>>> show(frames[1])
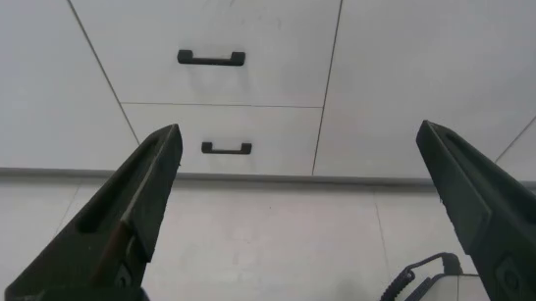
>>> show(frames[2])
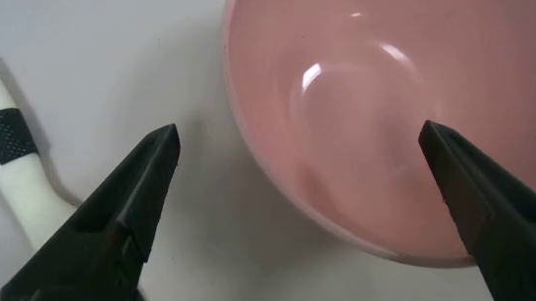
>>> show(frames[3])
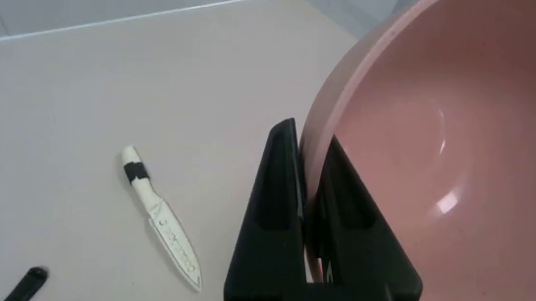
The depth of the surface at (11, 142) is 0.412 metres.
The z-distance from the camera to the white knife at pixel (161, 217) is 0.374 metres.
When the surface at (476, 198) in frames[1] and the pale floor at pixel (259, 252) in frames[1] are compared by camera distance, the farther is the pale floor at pixel (259, 252) in frames[1].
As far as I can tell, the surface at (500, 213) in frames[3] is 0.154 metres from the camera.
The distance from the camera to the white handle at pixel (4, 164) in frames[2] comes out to 0.158 metres.
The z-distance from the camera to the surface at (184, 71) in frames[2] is 0.194 metres.
